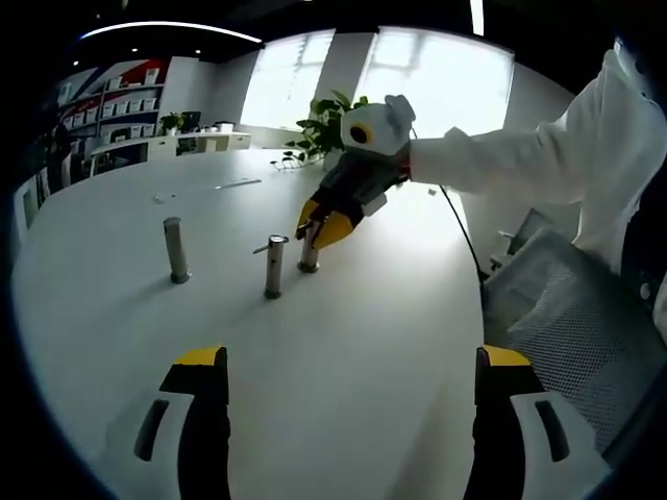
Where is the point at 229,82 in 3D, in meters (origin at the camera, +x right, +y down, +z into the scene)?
(-2.508, -3.654, 3.121)

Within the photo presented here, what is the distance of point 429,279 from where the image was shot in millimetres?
315

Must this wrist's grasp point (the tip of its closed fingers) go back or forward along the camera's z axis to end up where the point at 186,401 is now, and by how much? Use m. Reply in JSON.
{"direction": "back", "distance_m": 0.023}

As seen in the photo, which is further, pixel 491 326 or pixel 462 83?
pixel 462 83

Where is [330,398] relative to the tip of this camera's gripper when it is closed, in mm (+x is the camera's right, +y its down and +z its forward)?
(-16, 45, 19)

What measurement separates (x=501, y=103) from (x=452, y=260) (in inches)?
97.37

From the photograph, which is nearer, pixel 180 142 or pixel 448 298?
pixel 448 298

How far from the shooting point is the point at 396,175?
0.239 m

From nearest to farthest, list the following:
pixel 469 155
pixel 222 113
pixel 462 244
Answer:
pixel 469 155 → pixel 462 244 → pixel 222 113

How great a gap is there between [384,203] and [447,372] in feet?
0.634

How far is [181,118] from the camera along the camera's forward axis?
6.437 ft

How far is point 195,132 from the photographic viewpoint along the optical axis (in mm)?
2338

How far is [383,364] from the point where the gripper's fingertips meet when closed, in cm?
7.2

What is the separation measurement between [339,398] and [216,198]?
0.419 meters

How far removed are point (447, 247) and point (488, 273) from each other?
7.423 ft

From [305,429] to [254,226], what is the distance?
11.34 inches

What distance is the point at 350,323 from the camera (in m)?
0.206

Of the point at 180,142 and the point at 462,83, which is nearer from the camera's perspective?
the point at 462,83

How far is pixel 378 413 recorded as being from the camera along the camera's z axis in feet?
0.428

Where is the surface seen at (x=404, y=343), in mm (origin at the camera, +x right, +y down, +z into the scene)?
(55, 86, 198)

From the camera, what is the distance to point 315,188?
23.51 inches

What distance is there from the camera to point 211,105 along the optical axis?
3.543 meters

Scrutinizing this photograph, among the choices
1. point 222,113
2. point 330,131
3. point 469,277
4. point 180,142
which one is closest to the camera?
point 469,277

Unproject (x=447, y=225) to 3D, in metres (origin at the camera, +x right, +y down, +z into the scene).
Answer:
(0.309, -0.090, 0.633)

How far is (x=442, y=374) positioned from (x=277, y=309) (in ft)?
0.547

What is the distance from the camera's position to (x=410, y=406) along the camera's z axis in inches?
5.44

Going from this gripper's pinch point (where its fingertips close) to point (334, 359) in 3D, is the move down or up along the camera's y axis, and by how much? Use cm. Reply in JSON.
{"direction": "down", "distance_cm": 2.7}
